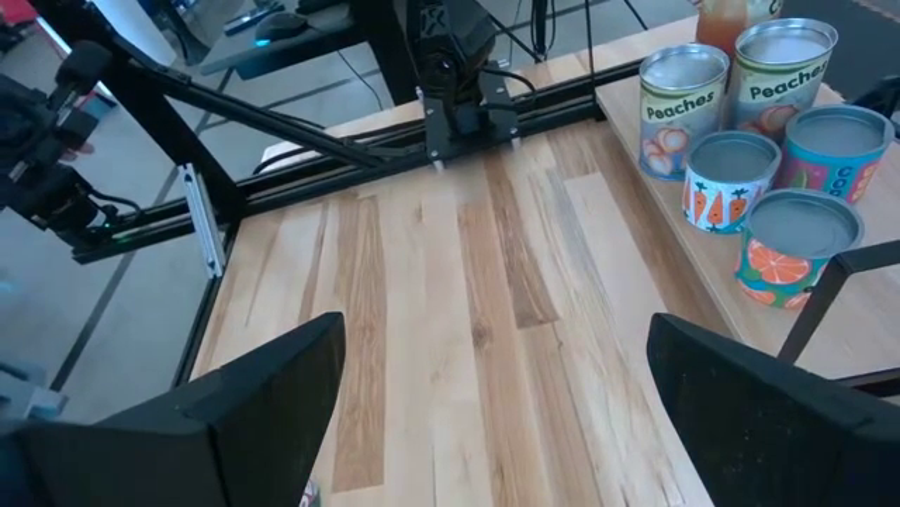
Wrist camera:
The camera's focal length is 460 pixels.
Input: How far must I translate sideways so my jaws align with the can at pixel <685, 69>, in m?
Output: right by 0.18 m
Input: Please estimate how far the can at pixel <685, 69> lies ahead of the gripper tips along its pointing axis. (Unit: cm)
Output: roughly 31 cm
